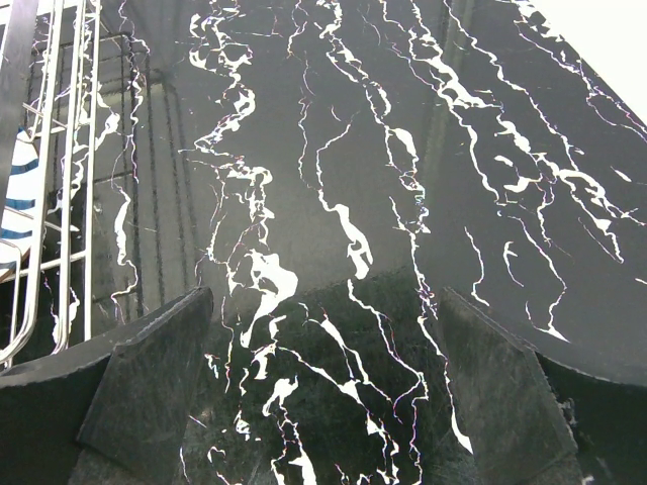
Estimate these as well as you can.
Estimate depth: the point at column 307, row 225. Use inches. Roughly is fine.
10 in
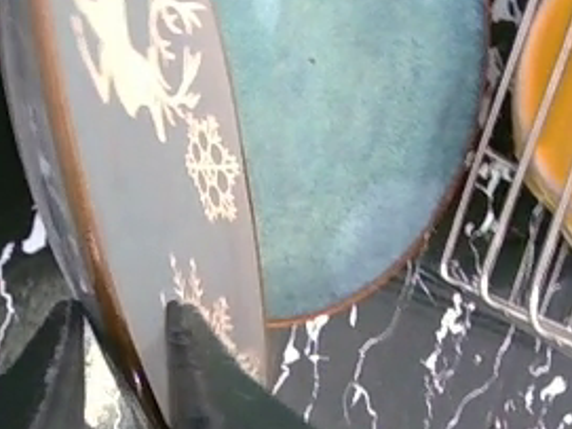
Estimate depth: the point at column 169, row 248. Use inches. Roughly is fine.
6 in
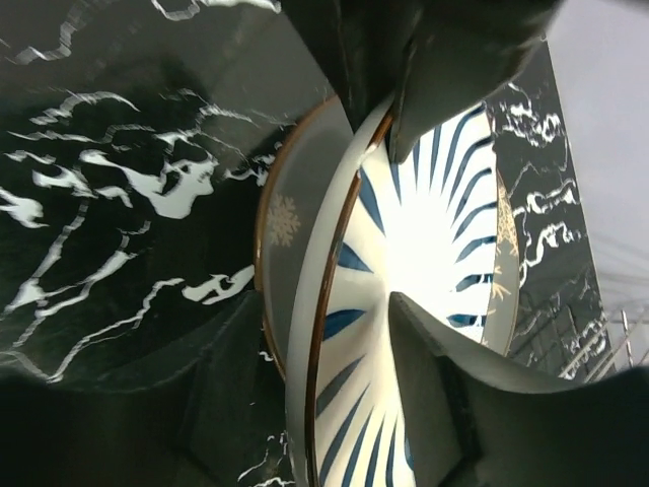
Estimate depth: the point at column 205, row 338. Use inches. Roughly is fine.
4 in
